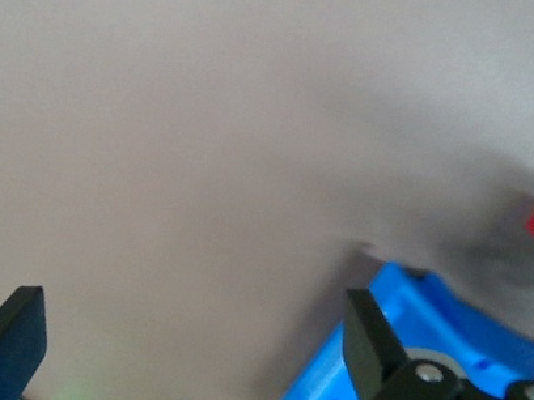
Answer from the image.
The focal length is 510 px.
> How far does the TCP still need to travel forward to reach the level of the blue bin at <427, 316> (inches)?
Roughly 13.1 inches.
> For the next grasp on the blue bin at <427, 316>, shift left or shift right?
Right!
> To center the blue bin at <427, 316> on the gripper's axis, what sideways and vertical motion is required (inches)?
8.4 inches to the right; 6.1 inches down.
